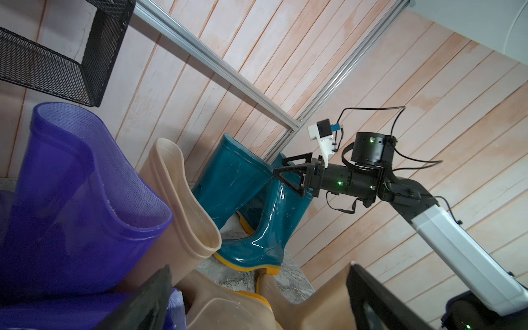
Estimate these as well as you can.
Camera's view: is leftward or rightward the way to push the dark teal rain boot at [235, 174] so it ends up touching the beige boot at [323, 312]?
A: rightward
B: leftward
A
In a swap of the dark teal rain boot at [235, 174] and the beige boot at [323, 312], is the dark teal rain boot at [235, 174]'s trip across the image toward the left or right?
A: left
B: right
B
